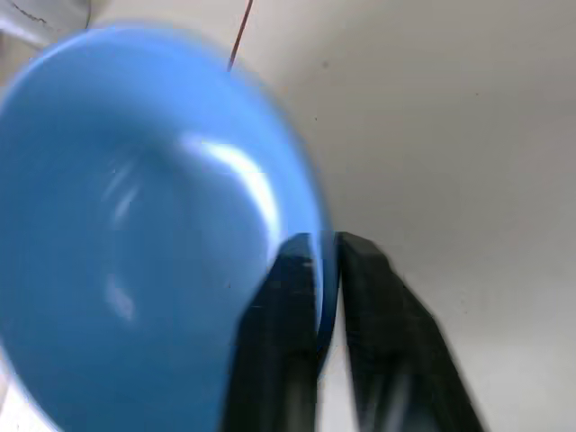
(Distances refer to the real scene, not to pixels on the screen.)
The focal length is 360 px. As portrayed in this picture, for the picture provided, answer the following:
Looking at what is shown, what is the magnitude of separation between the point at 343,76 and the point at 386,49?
0.70 inches

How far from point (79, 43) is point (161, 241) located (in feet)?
0.265

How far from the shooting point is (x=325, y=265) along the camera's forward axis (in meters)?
0.081

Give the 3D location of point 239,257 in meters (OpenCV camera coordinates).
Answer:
(-0.018, 0.015, 0.136)

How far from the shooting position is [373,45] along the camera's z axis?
0.131m

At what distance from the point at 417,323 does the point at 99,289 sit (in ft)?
0.425

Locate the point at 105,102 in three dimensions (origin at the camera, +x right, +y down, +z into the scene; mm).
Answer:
(-59, -37, 114)

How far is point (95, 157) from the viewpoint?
0.135 m

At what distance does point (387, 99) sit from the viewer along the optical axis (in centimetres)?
12.6

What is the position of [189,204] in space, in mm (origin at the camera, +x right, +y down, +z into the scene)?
(-39, -5, 142)

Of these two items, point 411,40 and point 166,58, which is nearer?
point 166,58

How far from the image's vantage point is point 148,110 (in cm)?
12.0

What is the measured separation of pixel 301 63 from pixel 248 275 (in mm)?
85

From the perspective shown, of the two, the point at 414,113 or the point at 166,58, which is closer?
the point at 166,58

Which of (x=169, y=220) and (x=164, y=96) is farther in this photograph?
(x=169, y=220)

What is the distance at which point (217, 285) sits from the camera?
14.2cm

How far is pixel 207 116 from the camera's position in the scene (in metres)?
0.118

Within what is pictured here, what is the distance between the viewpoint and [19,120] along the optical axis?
112mm

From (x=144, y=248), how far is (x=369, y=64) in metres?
0.117

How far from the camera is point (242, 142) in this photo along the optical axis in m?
0.124
